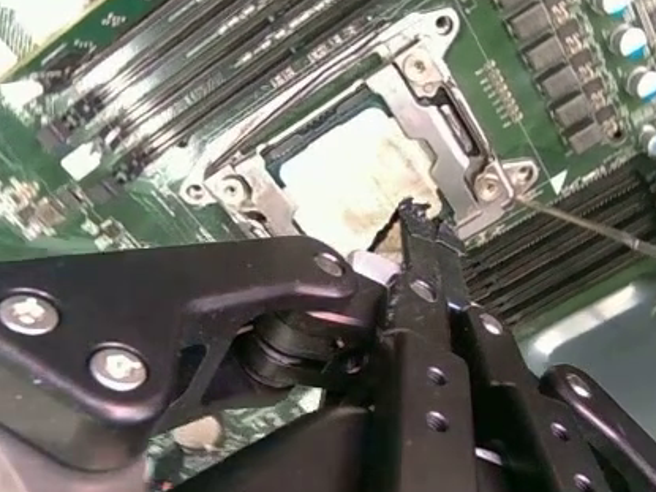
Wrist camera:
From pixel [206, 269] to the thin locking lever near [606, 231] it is 164 millimetres.
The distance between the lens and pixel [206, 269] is 95 millimetres.
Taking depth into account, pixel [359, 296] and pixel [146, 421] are 58 millimetres apart.
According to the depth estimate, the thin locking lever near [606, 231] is 212 millimetres from the camera.
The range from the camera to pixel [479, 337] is 116 millimetres.
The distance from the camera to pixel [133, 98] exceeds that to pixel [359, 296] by 76 millimetres.
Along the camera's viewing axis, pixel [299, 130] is 198 millimetres out.
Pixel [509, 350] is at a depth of 116 millimetres.
